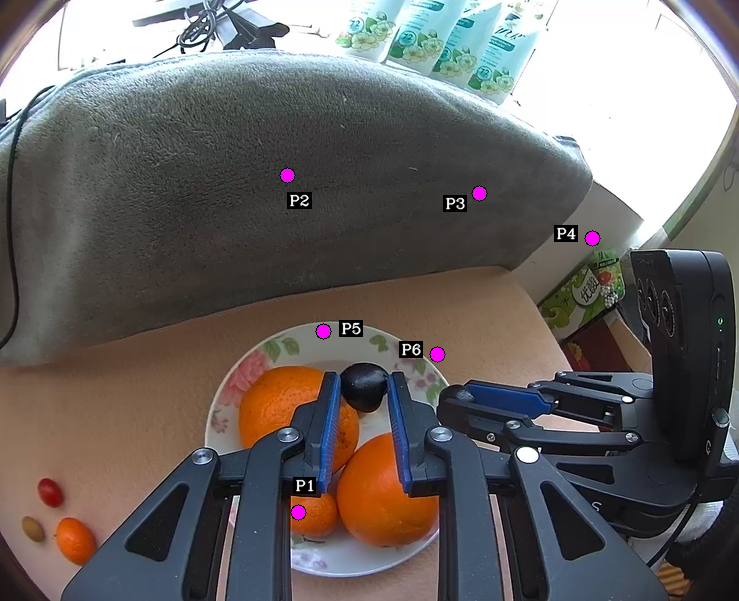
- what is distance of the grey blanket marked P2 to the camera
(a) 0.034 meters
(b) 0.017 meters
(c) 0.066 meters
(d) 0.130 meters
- d
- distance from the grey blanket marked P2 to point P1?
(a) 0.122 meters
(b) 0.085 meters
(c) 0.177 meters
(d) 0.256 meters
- c
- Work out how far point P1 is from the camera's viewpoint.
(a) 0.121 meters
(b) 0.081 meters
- a
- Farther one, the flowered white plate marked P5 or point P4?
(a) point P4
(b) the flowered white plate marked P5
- a
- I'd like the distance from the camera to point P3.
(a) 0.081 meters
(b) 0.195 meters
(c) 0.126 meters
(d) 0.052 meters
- b
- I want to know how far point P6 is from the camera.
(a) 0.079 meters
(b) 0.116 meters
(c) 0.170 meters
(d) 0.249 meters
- d
